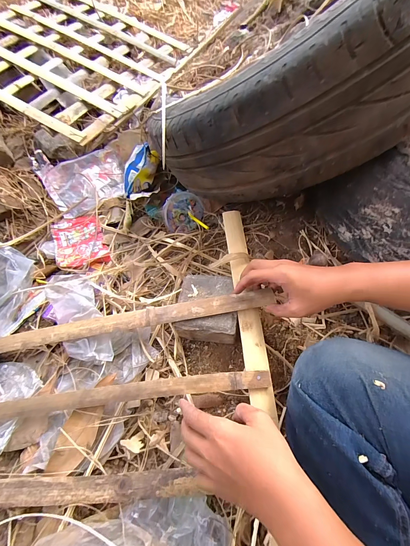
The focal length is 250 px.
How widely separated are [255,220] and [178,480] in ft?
1.594

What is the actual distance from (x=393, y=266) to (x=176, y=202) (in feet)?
1.288

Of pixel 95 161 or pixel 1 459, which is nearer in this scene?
pixel 1 459

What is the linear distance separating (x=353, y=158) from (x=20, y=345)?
593mm

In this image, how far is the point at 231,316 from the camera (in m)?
0.391

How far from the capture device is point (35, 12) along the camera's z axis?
779 millimetres

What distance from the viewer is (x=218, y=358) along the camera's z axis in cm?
42.8

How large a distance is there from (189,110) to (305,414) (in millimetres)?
449

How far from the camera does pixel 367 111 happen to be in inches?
11.89

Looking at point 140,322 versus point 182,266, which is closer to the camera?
point 140,322

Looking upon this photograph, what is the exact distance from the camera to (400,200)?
358mm

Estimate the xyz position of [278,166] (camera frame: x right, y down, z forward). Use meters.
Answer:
(0.105, -0.153, 0.364)

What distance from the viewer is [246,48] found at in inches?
18.31

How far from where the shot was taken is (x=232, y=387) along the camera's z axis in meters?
0.351

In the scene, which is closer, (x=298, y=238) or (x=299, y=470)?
(x=299, y=470)

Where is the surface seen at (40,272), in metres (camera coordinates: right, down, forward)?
(-0.336, -0.002, 0.518)

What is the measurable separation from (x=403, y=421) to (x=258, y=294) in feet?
0.702

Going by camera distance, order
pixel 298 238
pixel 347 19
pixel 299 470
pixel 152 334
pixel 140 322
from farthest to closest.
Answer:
1. pixel 298 238
2. pixel 152 334
3. pixel 140 322
4. pixel 347 19
5. pixel 299 470

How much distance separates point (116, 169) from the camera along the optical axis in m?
0.667

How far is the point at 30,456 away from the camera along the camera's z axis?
364mm

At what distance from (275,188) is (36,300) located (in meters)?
0.501

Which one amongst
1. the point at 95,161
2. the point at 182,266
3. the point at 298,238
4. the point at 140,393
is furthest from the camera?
the point at 95,161

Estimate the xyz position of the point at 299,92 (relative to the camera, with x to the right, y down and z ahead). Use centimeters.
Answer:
(10.9, -20.9, 29.4)
